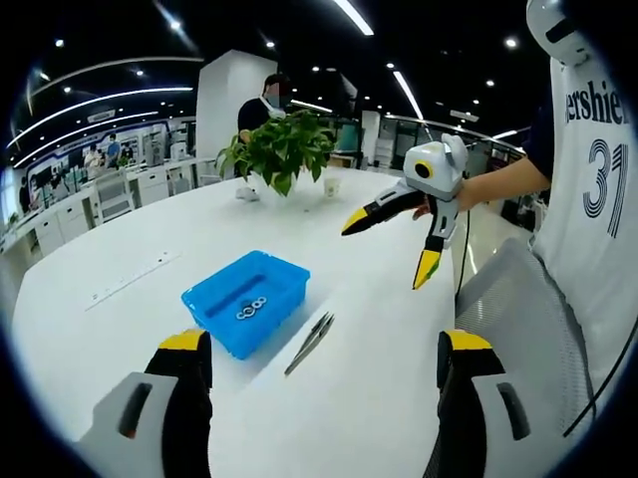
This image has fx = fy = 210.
How far is the spot at pixel (x=170, y=314) from the spot at pixel (x=388, y=363)? Answer in m. Reply in plain English.
0.337 m or so.

Does the camera see the spot at pixel (x=170, y=314) from a shorter distance than the spot at pixel (x=400, y=126)?
Yes

Is the spot at pixel (x=241, y=148) nearer the camera than the spot at pixel (x=414, y=133) is?
Yes

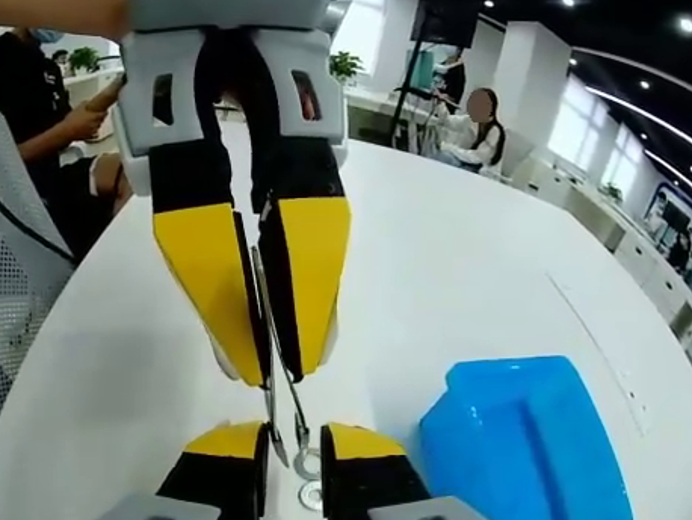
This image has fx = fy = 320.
How far is the spot at pixel (x=136, y=241) from the spot at pixel (x=85, y=380)? Answer in m. Reply in plain English.
0.146 m or so.

Does the camera see the spot at pixel (x=85, y=380) from a shorter distance than the spot at pixel (x=47, y=439)?
No

Is the spot at pixel (x=503, y=67) nearer the camera than the spot at pixel (x=159, y=274) is?
No

